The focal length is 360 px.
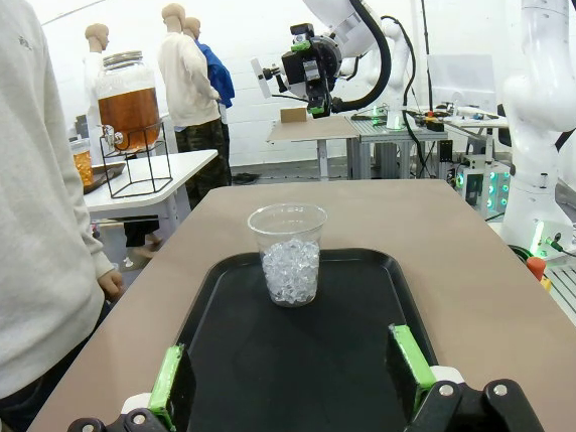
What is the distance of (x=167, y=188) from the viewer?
913mm

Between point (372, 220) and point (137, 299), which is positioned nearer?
point (137, 299)

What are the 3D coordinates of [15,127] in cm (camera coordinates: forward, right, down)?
(34.3, -32.7, -11.3)

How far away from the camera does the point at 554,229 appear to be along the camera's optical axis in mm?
650

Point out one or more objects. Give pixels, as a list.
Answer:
- black wire stand (138, 170)

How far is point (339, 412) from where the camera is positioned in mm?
283

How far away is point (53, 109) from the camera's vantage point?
46.6 centimetres

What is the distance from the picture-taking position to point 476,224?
612 mm

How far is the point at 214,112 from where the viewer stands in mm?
2277

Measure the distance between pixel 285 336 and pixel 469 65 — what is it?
2276 millimetres

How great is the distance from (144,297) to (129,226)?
2185mm

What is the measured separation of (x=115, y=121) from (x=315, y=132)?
1.82 m

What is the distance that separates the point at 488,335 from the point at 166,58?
90.48 inches

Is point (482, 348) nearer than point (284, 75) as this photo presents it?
Yes

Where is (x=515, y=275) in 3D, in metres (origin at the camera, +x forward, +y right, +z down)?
(0.445, 0.325, 0.080)

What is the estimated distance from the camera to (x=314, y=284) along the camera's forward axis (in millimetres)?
436

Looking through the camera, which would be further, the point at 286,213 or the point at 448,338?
the point at 286,213

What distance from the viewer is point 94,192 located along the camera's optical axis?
100.3 centimetres
